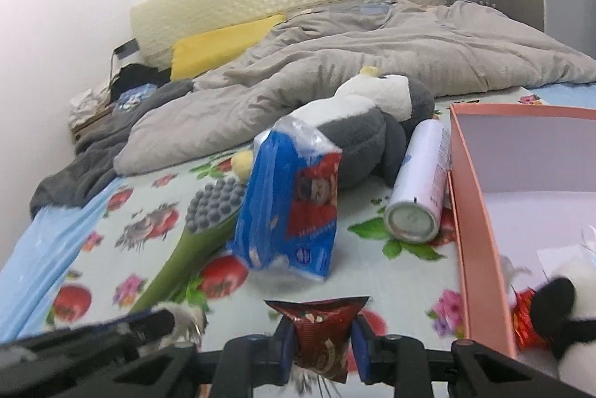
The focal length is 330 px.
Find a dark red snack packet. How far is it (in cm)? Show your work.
Location: (321, 347)
Edge pixels: (317, 301), (320, 375)
Size in pixels = √((320 − 317)² + (375 − 301)²) = 74 px
Physical size ≈ 3.5 cm
Depth = focal length × physical size ÷ size in pixels = 330 × 3.5 ÷ 74 = 15.6 cm
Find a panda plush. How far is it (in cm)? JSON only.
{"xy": [590, 325], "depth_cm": 15.8}
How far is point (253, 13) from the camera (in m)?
1.444
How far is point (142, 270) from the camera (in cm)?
41.0
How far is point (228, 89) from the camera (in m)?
0.734
